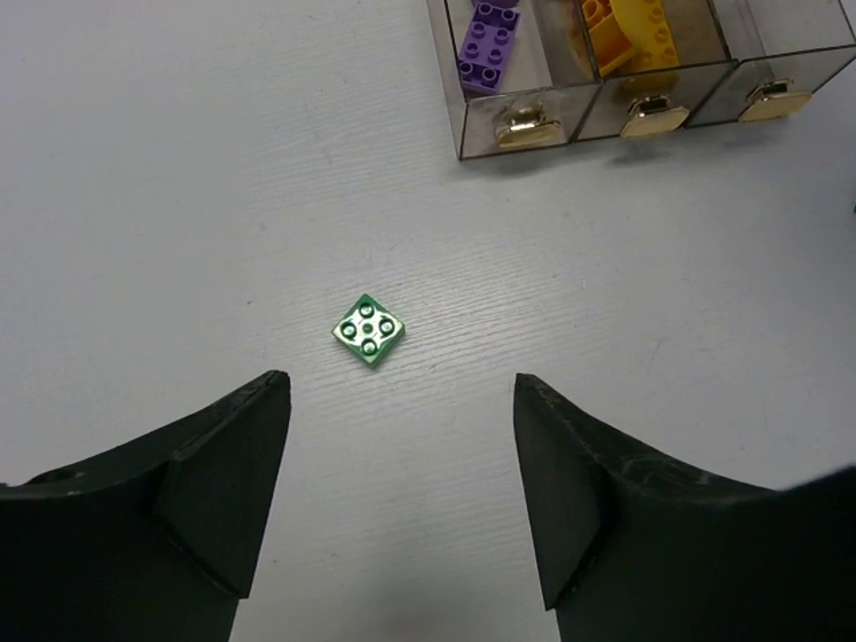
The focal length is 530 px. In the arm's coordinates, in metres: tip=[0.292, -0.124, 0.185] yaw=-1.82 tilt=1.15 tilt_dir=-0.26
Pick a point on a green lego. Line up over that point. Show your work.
Green lego: pixel (369, 331)
Going straight down, the gripper lands at: (402, 428)
Offset right in the picture ≈ -0.020 m
Offset up in the picture ≈ 0.056 m
Picture right, in the arm's axes = (cos(yaw), sin(yaw)) = (cos(-1.82), sin(-1.82)) = (-0.247, -0.969)
Picture up, in the arm's axes = (-sin(yaw), cos(yaw)) = (0.969, -0.247)
Move = offset right · picture right + offset up · picture up = -0.020 · (-0.247, -0.969) + 0.056 · (0.969, -0.247) = (0.059, 0.006) m
Target = tip + move = (0.292, -0.124) + (0.059, 0.006) = (0.351, -0.118) m
Distance to move = √(0.059² + 0.006²) = 0.059 m
Lined up before the move (within 0.02 m)? 0.059 ≥ 0.02, so no
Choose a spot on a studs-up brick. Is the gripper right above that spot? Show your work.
Studs-up brick: pixel (488, 43)
Going straight down, the gripper lands at: (402, 428)
Offset right in the picture ≈ 0.055 m
Offset up in the picture ≈ 0.252 m
Picture right, in the arm's axes = (cos(yaw), sin(yaw)) = (cos(-1.82), sin(-1.82)) = (-0.247, -0.969)
Picture up, in the arm's axes = (-sin(yaw), cos(yaw)) = (0.969, -0.247)
Move = offset right · picture right + offset up · picture up = 0.055 · (-0.247, -0.969) + 0.252 · (0.969, -0.247) = (0.231, -0.116) m
Target = tip + move = (0.292, -0.124) + (0.231, -0.116) = (0.523, -0.240) m
Distance to move = √(0.231² + (-0.116)²) = 0.258 m
Lined up (within 0.02 m)? 0.258 ≥ 0.02, so no
